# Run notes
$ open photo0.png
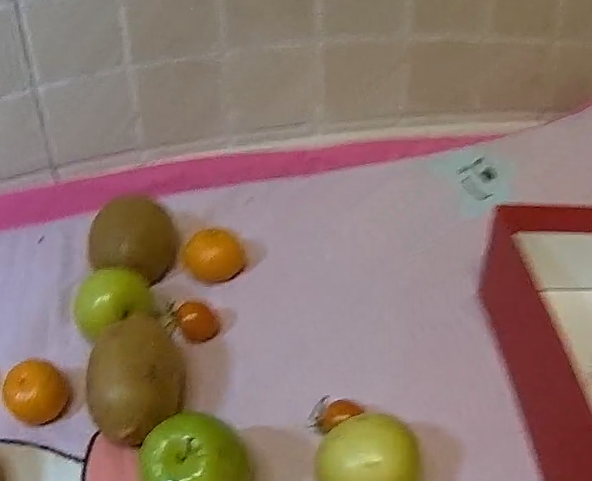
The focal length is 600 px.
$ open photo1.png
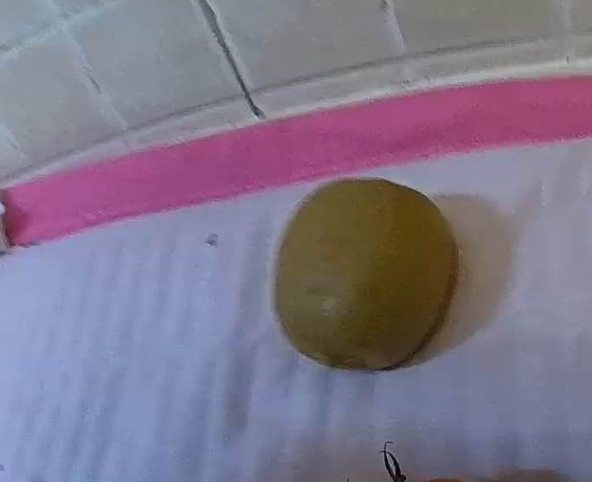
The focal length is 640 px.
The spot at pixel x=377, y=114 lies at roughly 277 millimeters from the camera.
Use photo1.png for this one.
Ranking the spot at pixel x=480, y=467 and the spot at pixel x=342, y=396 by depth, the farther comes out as the spot at pixel x=342, y=396.
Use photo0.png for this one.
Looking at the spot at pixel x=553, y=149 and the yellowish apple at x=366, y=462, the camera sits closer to the yellowish apple at x=366, y=462.
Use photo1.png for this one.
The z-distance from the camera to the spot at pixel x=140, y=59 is 305 millimeters.
